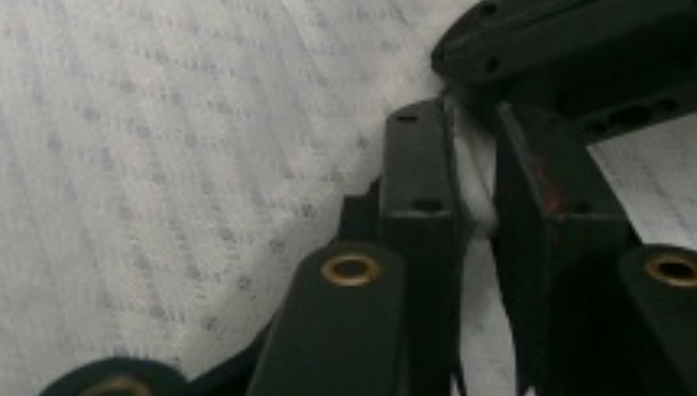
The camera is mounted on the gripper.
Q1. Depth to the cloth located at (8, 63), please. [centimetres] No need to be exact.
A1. Approx. 11 cm

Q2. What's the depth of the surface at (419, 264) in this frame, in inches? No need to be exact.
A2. Approx. 3 in

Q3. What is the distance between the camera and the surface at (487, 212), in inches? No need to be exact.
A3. Approx. 4 in

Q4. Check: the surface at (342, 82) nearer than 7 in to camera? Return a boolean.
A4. True

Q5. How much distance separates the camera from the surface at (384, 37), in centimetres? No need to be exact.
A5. Approx. 12 cm

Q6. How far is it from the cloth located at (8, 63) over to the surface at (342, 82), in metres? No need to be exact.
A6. Approx. 0.05 m

